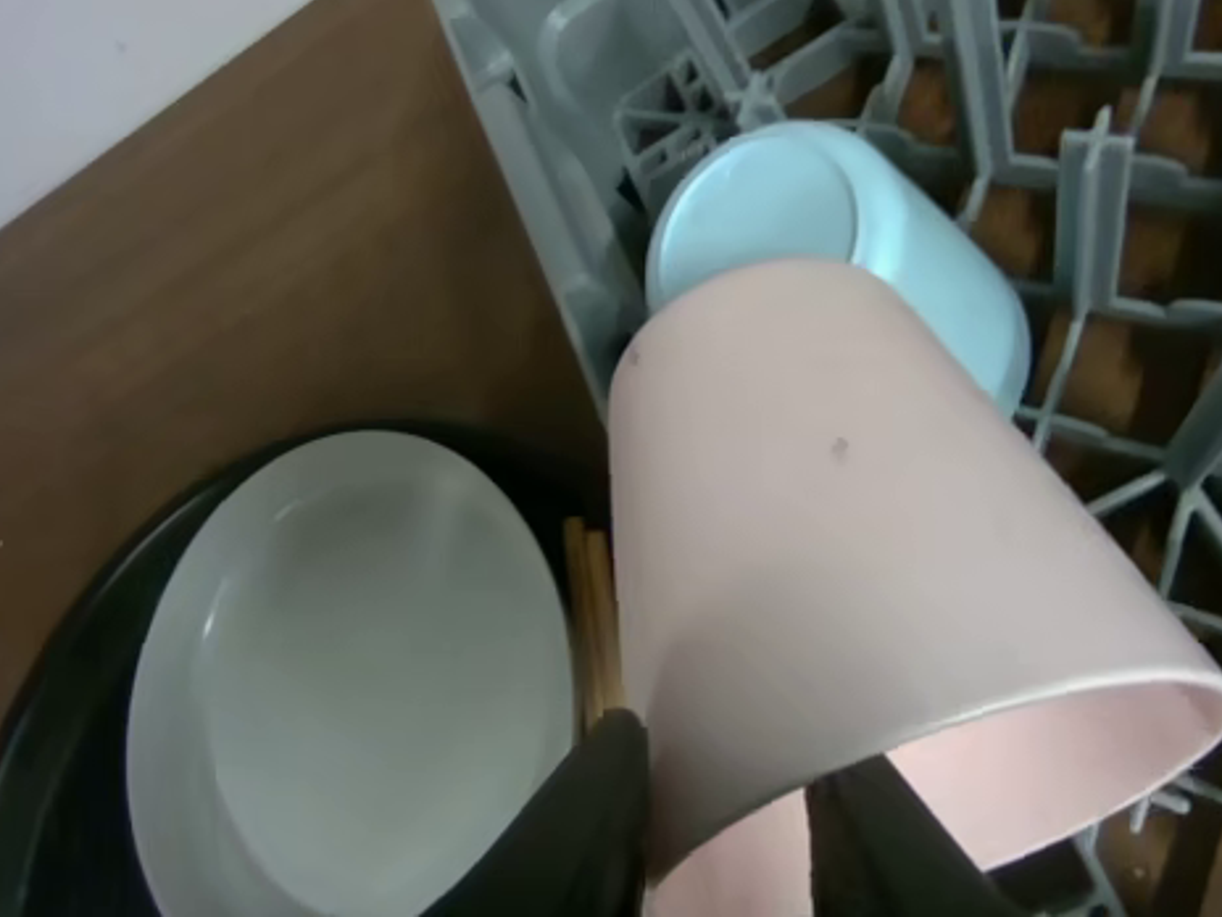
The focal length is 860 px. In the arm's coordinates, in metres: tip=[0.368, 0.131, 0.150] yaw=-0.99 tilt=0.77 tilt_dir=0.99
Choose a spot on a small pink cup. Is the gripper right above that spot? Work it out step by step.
Small pink cup: at (862, 549)
Going straight down, the gripper lands at: (719, 754)
Error right in the picture ~ 0.017 m
Error up in the picture ~ 0.022 m
Picture right, in the arm's axes = (cos(yaw), sin(yaw)) = (cos(-0.99), sin(-0.99)) = (0.549, -0.836)
Picture up, in the arm's axes = (-sin(yaw), cos(yaw)) = (0.836, 0.549)
Move = error right * picture right + error up * picture up = 0.017 * (0.549, -0.836) + 0.022 * (0.836, 0.549) = (0.028, -0.002) m
Target = tip + move = (0.368, 0.131) + (0.028, -0.002) = (0.396, 0.129) m
Distance to move = sqrt(0.028**2 + (-0.002)**2) = 0.028 m
Lined up (within 0.02 m)? 0.028 >= 0.02, so no
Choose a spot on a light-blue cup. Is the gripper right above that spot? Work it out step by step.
Light-blue cup: at (807, 233)
Going straight down, the gripper lands at: (719, 754)
Error right in the picture ~ -0.004 m
Error up in the picture ~ 0.094 m
Picture right, in the arm's axes = (cos(yaw), sin(yaw)) = (cos(-0.99), sin(-0.99)) = (0.549, -0.836)
Picture up, in the arm's axes = (-sin(yaw), cos(yaw)) = (0.836, 0.549)
Move = error right * picture right + error up * picture up = -0.004 * (0.549, -0.836) + 0.094 * (0.836, 0.549) = (0.076, 0.055) m
Target = tip + move = (0.368, 0.131) + (0.076, 0.055) = (0.444, 0.186) m
Distance to move = sqrt(0.076**2 + 0.055**2) = 0.094 m
Lined up (within 0.02 m)? 0.094 >= 0.02, so no
